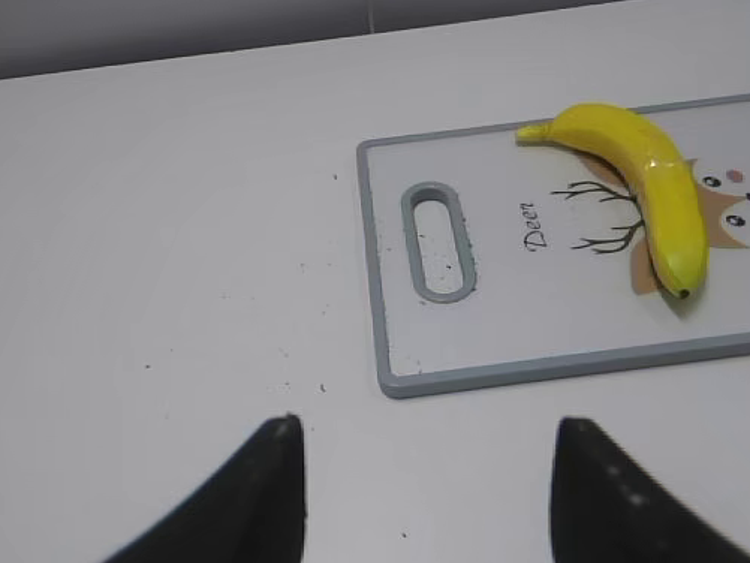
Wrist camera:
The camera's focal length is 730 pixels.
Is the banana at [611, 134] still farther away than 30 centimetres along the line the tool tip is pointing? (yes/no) yes
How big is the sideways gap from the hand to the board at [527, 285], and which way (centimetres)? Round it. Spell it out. right by seven centimetres
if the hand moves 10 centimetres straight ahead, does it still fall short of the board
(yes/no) yes
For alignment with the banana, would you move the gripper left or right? right
